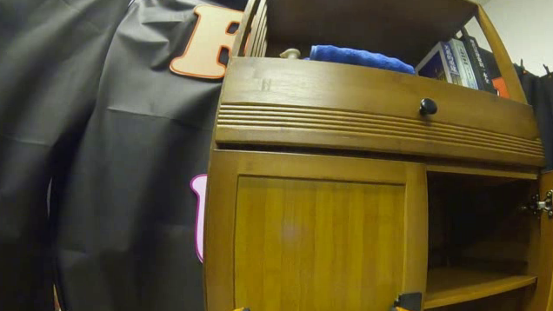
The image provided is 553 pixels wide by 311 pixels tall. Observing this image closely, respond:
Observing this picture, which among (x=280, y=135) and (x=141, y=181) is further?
(x=141, y=181)

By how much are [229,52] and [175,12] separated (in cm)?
26.1

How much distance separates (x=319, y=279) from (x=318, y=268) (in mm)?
13

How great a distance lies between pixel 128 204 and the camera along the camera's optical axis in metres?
0.557

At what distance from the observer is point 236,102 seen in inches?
11.77

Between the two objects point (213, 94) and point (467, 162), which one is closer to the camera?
point (467, 162)

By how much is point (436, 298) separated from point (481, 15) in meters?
0.753

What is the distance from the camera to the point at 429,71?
0.597 metres

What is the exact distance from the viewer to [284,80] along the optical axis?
0.313 meters

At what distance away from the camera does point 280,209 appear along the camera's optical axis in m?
0.268

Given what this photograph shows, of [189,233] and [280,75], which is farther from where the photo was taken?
[189,233]

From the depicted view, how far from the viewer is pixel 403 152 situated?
0.288 m

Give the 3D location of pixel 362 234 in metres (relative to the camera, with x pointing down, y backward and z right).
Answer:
(0.091, -0.264, 0.087)

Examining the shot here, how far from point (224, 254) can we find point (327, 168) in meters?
0.144

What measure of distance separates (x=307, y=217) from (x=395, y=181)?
0.349 feet

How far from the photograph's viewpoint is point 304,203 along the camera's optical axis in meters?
0.271

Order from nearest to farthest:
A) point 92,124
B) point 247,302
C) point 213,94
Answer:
point 247,302
point 92,124
point 213,94

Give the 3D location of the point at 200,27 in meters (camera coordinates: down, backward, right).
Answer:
(-0.448, -0.751, -0.246)

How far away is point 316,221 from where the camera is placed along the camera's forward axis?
0.266 meters

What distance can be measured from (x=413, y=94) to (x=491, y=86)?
12.96 inches

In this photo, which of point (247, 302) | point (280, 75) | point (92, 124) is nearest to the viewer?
point (247, 302)

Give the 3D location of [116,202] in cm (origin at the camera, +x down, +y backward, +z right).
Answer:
(10.6, -54.2, -36.2)

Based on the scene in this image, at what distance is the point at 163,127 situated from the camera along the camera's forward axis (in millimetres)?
645
